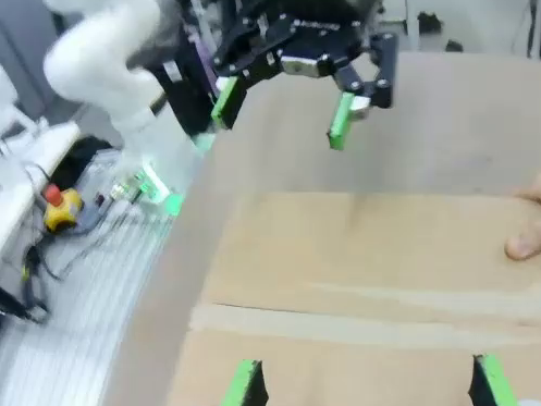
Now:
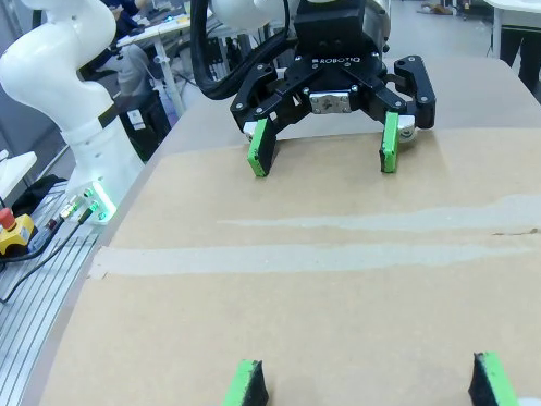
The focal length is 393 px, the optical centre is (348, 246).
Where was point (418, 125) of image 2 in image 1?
moved
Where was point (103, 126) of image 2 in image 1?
[155, 114]
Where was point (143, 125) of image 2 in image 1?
[179, 77]
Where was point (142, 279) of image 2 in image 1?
[238, 328]
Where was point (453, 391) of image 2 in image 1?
out of view
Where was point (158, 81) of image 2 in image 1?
[193, 31]
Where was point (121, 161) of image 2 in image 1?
[173, 146]
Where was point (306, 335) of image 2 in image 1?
[376, 392]
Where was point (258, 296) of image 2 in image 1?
[339, 356]
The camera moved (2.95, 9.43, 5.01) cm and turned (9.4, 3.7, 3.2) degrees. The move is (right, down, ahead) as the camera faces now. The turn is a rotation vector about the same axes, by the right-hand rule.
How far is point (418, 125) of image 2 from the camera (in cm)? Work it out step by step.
Same point in image 1: it moved, so can't triangulate
Estimated depth ≈ 27.7 cm
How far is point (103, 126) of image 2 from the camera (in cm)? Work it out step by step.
Same point in image 1: (155, 114)
Lens distortion: too large to triangulate
Estimated depth ≈ 55.9 cm
